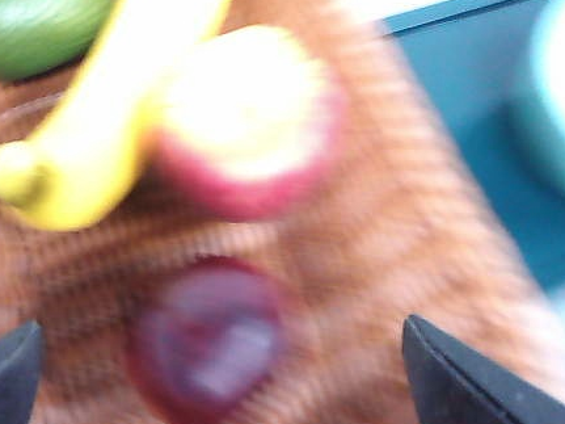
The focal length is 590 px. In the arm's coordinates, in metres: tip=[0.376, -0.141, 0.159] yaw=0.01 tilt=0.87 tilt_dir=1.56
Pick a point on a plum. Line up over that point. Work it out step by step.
Plum: at (207, 339)
Spot straight below the gripper: (223, 398)
Offset right in the picture ≈ -0.005 m
Offset up in the picture ≈ 0.016 m
Picture right, in the arm's axes = (cos(yaw), sin(yaw)) = (cos(0.01), sin(0.01)) = (1.000, 0.010)
Picture up, in the arm's axes = (-sin(yaw), cos(yaw)) = (-0.010, 1.000)
Move = offset right · picture right + offset up · picture up = -0.005 · (1.000, 0.010) + 0.016 · (-0.010, 1.000) = (-0.005, 0.016) m
Target = tip + move = (0.376, -0.141) + (-0.005, 0.016) = (0.371, -0.125) m
Length of the move = √((-0.005)² + 0.016²) = 0.017 m
Lined up before the move (within 0.02 m)? 0.017 < 0.02, so yes
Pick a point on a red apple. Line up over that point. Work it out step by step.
Red apple: at (248, 126)
Spot straight below the gripper: (223, 398)
Offset right in the picture ≈ 0.008 m
Offset up in the picture ≈ 0.085 m
Picture right, in the arm's axes = (cos(yaw), sin(yaw)) = (cos(0.01), sin(0.01)) = (1.000, 0.010)
Picture up, in the arm's axes = (-sin(yaw), cos(yaw)) = (-0.010, 1.000)
Move = offset right · picture right + offset up · picture up = 0.008 · (1.000, 0.010) + 0.085 · (-0.010, 1.000) = (0.007, 0.085) m
Target = tip + move = (0.376, -0.141) + (0.007, 0.085) = (0.383, -0.056) m
Length of the move = √(0.007² + 0.085²) = 0.085 m
Lined up before the move (within 0.02 m)? 0.085 ≥ 0.02, so no
